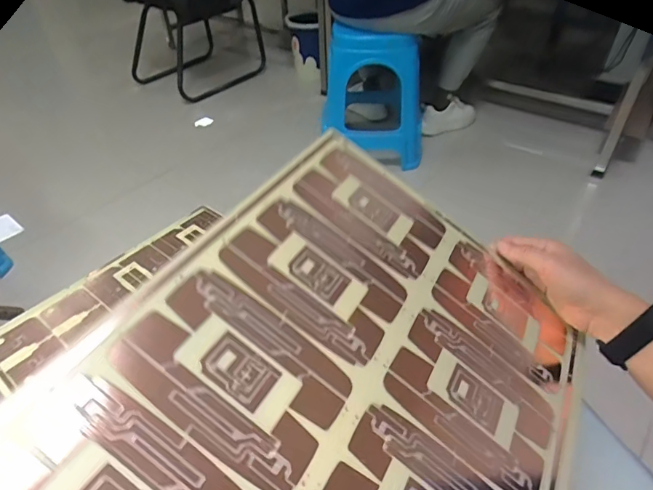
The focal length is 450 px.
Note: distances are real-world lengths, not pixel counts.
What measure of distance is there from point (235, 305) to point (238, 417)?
7.9 centimetres

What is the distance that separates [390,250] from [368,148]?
111.0 cm

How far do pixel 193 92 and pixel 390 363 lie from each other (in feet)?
7.544

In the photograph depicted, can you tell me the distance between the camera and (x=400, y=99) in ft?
5.302

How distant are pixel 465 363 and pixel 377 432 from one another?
0.348ft

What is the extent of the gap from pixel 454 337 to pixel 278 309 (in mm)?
154

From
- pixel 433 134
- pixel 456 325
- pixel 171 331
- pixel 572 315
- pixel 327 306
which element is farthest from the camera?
pixel 433 134

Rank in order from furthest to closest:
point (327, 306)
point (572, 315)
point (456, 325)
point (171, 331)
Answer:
point (572, 315), point (456, 325), point (327, 306), point (171, 331)

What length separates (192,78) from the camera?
2.321 m

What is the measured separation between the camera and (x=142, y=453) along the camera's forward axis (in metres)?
0.258

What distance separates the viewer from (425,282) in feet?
1.333

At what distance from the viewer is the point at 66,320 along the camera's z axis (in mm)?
539

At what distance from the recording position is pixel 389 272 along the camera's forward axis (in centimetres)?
39.8

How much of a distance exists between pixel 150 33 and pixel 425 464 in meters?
2.664

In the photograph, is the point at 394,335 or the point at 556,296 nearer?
the point at 394,335

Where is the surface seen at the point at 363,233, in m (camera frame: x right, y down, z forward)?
(0.033, -0.011, 0.408)

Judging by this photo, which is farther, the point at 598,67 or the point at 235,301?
the point at 598,67

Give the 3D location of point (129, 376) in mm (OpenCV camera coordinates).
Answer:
(-122, 81, 278)

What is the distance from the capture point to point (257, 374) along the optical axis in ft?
1.003

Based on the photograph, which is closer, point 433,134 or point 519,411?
point 519,411

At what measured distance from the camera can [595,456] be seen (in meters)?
0.457

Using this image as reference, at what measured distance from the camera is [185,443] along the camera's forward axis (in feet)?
0.879

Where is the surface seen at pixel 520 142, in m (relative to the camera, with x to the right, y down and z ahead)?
(0.760, -0.400, 1.767)
